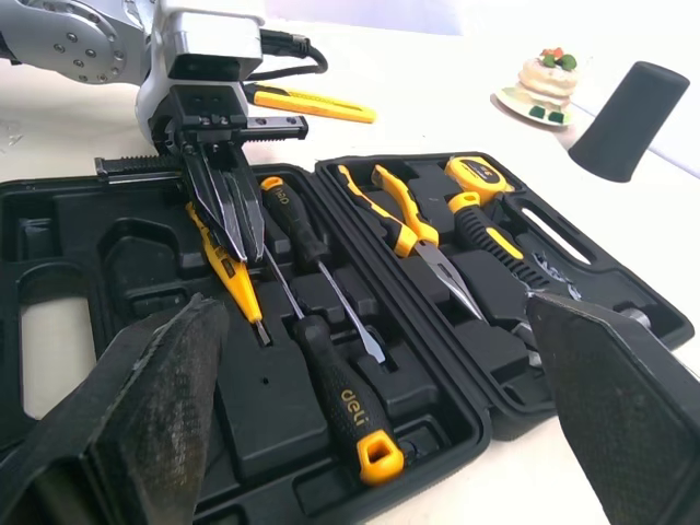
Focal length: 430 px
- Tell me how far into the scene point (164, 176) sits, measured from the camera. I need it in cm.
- I'd estimate 26.0 centimeters.
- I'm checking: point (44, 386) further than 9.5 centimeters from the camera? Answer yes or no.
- yes
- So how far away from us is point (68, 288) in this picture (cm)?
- It's about 21.0 centimeters away.
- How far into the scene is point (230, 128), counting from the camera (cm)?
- Somewhere near 23.6 centimeters.
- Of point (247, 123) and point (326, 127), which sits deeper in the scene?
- Point (326, 127) is farther.
